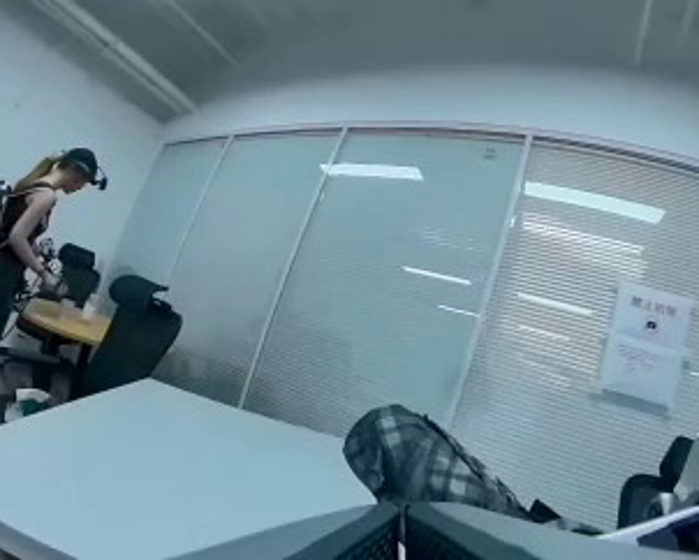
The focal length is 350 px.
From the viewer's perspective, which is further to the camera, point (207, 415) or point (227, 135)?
point (227, 135)

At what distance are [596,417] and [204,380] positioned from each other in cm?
201.5

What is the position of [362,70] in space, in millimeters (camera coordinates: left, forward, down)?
(-59, 2289, -1447)

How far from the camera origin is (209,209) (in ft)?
8.120

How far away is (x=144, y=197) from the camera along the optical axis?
2997 millimetres

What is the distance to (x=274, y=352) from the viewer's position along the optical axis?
1.805 meters

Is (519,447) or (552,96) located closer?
(519,447)

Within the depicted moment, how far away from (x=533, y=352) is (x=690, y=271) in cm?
77.0

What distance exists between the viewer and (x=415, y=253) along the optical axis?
5.371 feet

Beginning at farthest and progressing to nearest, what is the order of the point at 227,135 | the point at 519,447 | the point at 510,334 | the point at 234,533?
the point at 227,135 → the point at 510,334 → the point at 519,447 → the point at 234,533

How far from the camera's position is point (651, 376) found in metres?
1.000

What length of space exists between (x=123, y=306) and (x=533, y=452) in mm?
1750

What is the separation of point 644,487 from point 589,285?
0.809 metres

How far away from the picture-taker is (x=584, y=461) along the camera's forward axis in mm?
1015

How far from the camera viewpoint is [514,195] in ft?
4.962

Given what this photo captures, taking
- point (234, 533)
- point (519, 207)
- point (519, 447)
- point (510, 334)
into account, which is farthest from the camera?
point (519, 207)

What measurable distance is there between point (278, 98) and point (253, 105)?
10.12 inches

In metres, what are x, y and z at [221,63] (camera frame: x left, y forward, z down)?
(1.253, 3.133, -2.090)

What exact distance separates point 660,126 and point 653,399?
1339 millimetres

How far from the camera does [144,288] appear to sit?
4.442ft

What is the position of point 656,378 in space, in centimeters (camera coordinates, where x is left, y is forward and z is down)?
(-115.5, 98.9, 34.0)

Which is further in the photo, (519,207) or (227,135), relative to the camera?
(227,135)

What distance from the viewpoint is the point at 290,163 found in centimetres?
225.6
